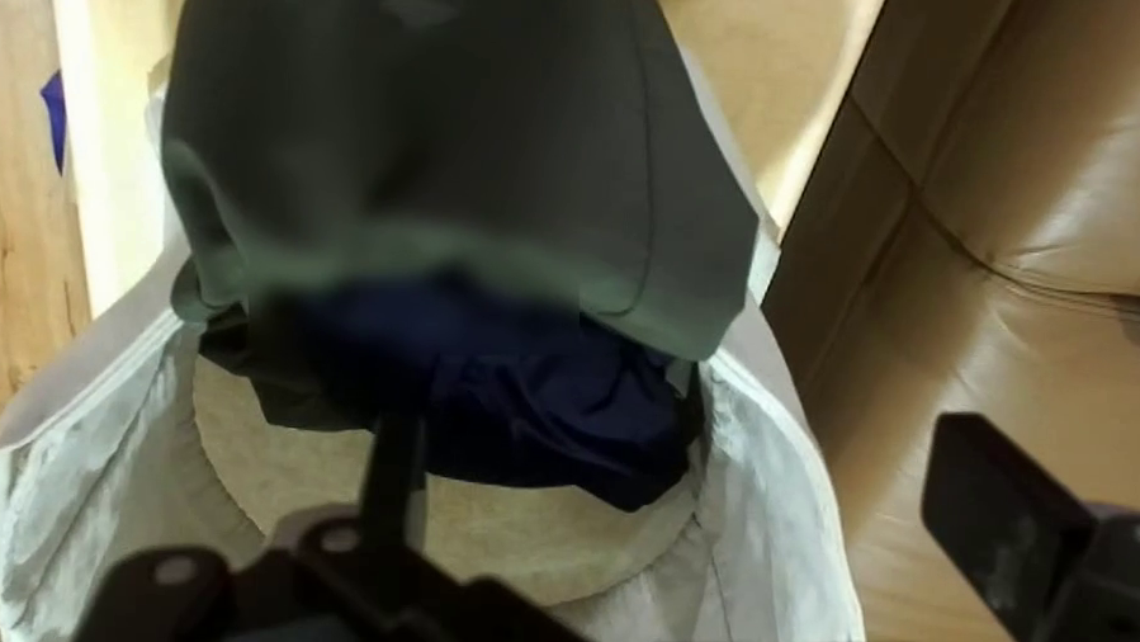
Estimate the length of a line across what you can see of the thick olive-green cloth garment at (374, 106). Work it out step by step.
Physical size ≈ 14.4 cm
Edge pixels: (168, 90), (712, 133)
Apparent size = √((712 - 168)² + (133 - 90)²) = 546 px
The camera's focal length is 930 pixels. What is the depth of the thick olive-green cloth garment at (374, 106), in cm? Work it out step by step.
Distance = focal length × physical size / apparent size = 930 × 14.4 / 546 = 24.5 cm
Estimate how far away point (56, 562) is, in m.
0.317
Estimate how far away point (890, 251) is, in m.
0.844
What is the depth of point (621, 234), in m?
0.233
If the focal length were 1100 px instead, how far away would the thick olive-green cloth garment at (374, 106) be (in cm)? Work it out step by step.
Distance = focal length × physical size / apparent size = 1100 × 14.4 / 546 = 29.0 cm
